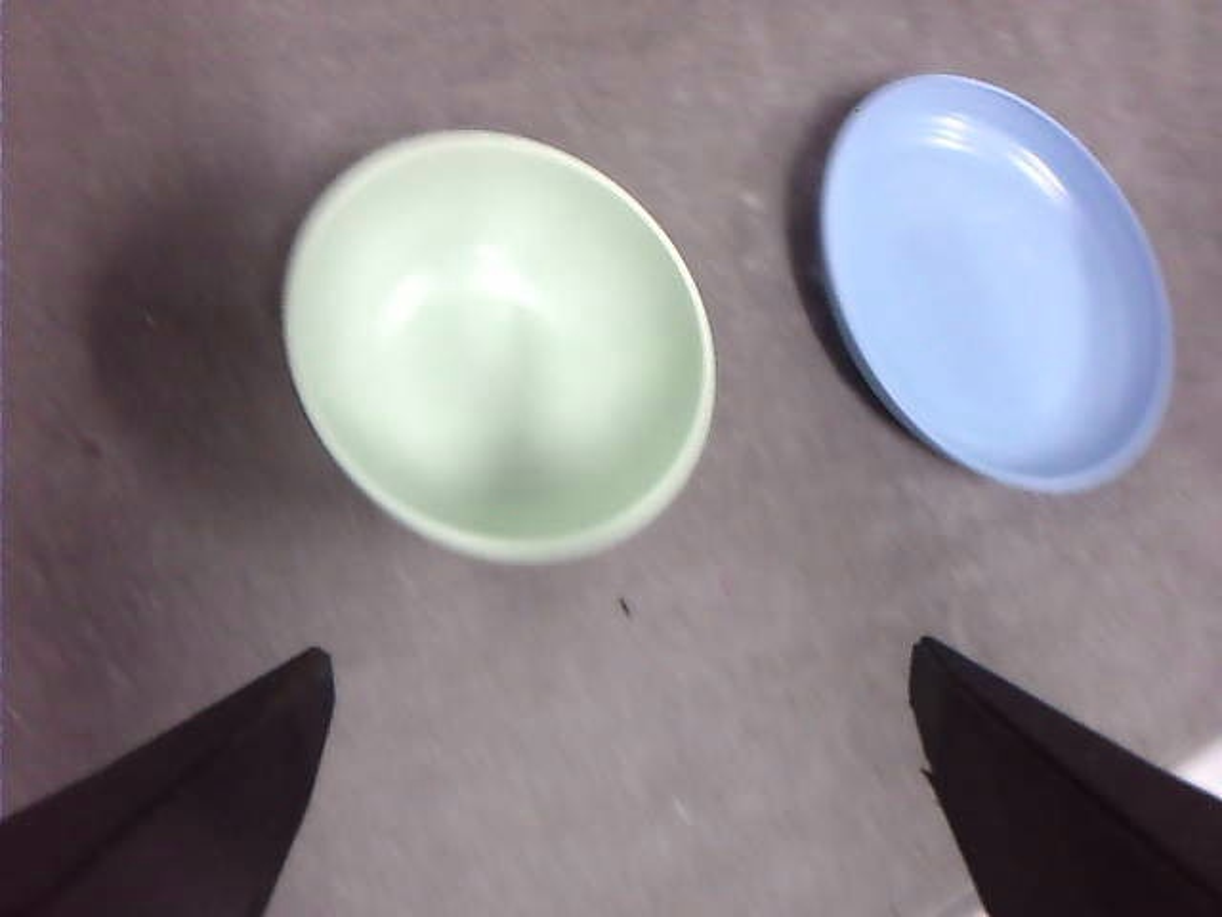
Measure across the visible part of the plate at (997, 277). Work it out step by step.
Real size: about 20.6 cm
Edge pixels: (873, 94), (1112, 476)
Apparent size = sqrt((1112 - 873)^2 + (476 - 94)^2) = 451 px
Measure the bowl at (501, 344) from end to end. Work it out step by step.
Real size: about 14.2 cm
Edge pixels: (354, 165), (642, 526)
Apparent size = sqrt((642 - 354)^2 + (526 - 165)^2) = 462 px
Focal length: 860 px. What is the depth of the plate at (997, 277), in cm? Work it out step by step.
Distance = focal length * real size / apparent size = 860 * 20.6 / 451 = 39.3 cm
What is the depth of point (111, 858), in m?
0.078
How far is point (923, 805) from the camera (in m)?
0.350
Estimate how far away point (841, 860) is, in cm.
33.2
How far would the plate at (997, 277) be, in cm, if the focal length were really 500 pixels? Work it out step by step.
Distance = focal length * real size / apparent size = 500 * 20.6 / 451 = 22.8 cm
